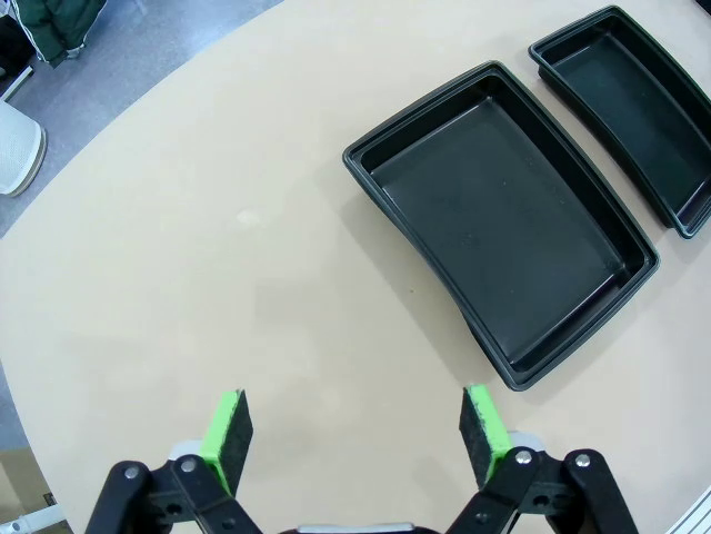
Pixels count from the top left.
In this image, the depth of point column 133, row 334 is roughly 11.0 in.
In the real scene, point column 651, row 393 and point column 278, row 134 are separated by 13.6 in, point to point.
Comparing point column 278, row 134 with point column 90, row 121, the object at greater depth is point column 90, row 121.
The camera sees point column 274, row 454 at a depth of 10.0 in.
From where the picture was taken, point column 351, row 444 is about 9.8 in away.
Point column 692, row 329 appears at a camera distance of 9.1 in.
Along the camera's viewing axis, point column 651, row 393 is 9.0 in out.
